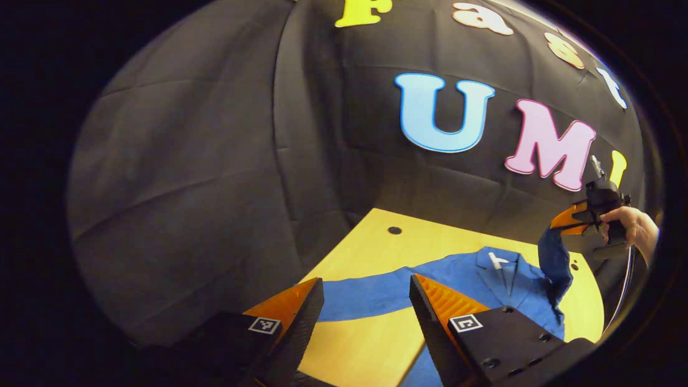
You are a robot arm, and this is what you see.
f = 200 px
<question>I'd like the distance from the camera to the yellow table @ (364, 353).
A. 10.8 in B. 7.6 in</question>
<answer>A.</answer>
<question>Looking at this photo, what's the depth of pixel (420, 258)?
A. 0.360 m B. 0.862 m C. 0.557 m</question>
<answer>C.</answer>
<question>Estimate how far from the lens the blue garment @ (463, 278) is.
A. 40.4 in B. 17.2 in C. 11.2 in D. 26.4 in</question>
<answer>B.</answer>
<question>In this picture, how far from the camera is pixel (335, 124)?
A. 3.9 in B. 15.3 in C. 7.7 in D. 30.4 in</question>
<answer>D.</answer>
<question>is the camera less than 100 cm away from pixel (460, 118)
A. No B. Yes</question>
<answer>B.</answer>
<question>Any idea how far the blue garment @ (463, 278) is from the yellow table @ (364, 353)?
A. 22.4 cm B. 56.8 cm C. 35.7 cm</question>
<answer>C.</answer>
